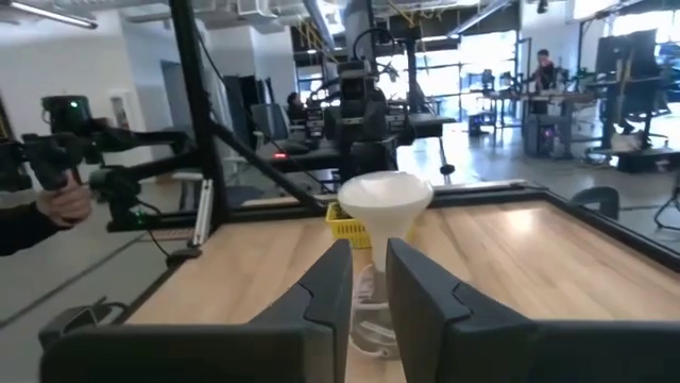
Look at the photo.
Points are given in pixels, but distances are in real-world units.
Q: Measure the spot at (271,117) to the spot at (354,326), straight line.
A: 4.10 m
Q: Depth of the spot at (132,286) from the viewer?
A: 2.22 m
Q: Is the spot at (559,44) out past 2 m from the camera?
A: Yes
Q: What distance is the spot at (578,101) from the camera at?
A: 4.43 m
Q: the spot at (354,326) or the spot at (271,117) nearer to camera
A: The spot at (354,326)
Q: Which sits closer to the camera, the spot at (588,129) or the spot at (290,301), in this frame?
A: The spot at (290,301)
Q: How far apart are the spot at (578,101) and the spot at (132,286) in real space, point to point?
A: 5.29 m
